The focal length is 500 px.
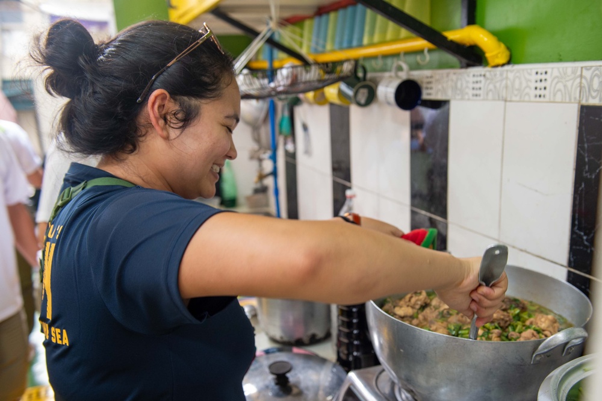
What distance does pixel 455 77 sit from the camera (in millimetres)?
1381

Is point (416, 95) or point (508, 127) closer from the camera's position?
point (508, 127)

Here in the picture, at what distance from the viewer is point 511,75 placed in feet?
3.90

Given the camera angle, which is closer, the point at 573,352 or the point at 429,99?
the point at 573,352

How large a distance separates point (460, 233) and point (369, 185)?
0.58 meters

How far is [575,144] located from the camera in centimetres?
104

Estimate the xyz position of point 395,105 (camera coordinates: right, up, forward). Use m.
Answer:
(0.30, 0.30, 1.56)

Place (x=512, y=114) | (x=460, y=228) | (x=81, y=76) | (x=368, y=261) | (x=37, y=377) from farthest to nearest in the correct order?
(x=37, y=377)
(x=460, y=228)
(x=512, y=114)
(x=81, y=76)
(x=368, y=261)

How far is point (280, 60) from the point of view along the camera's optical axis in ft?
8.66

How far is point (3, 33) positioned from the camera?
164 inches

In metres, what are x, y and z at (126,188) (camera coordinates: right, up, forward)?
(-0.24, 0.02, 0.69)

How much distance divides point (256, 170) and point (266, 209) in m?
0.30

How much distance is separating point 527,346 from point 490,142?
65 centimetres

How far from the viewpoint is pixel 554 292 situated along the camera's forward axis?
1.05 meters

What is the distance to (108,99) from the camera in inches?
29.3

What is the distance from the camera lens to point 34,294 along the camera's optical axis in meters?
2.88

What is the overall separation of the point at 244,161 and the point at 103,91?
2.84 metres

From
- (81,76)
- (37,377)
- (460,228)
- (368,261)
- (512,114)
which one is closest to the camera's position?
(368,261)

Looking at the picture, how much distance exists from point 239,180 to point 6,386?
2.07m

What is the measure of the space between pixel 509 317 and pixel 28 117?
4351 millimetres

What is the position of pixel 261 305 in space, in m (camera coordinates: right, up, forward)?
(-0.14, -0.38, 1.81)

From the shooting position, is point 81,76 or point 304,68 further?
point 304,68

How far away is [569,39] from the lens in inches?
41.4
